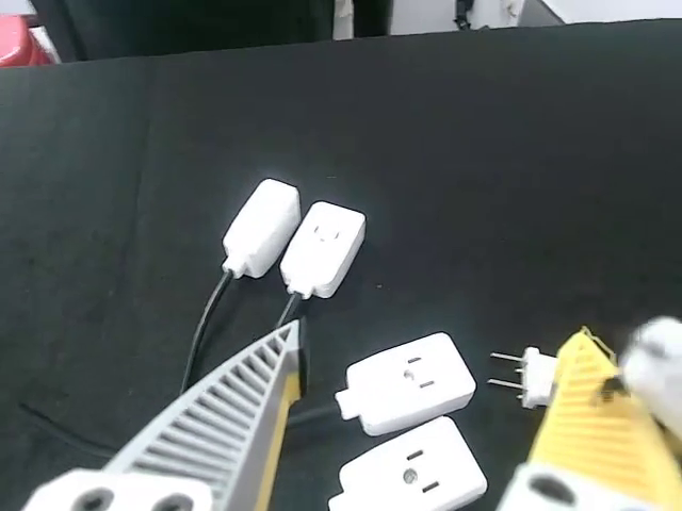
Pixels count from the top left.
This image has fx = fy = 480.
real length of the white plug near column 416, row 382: 6.1 centimeters
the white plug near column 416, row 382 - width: 3.4 centimeters
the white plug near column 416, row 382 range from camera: 21.9 centimeters
